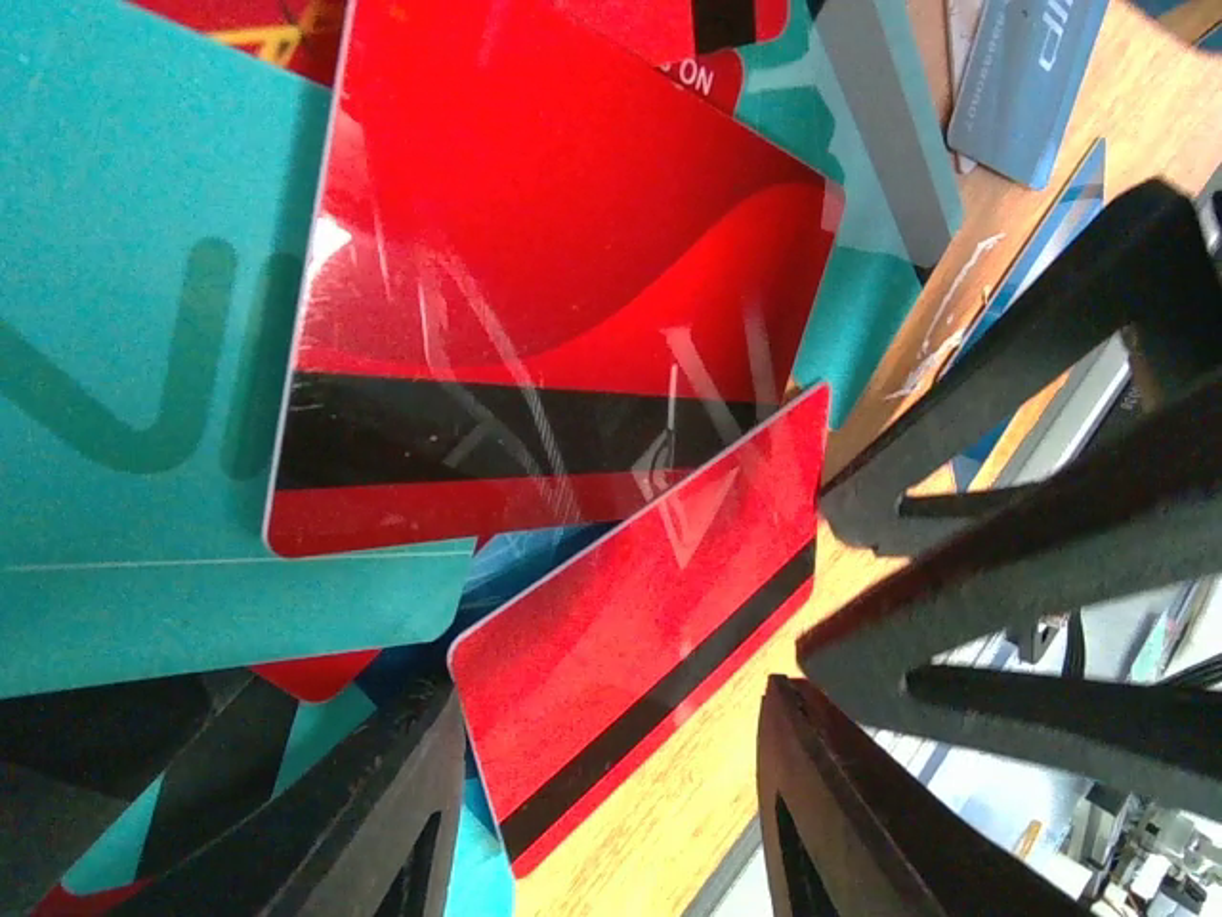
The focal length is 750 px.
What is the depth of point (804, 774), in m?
0.08
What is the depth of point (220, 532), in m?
0.07
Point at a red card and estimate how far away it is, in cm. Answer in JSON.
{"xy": [587, 669], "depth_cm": 11.1}
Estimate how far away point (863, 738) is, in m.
0.07
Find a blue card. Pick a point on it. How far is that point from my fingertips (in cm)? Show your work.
Where the fingertips would meet: pixel (610, 718), depth: about 9.5 cm
Blue card: pixel (159, 167), depth: about 5.5 cm
Forward = object depth - fingertip depth = 5.5 - 9.5 = -4.0 cm
Right of the fingertips: about -3.4 cm
Down from the fingertips: about -5.5 cm
Straight-line distance = sqrt(forward^2 + right^2 + down^2) = sqrt((-4.0)^2 + (-3.4)^2 + (-5.5)^2) = 7.6 cm
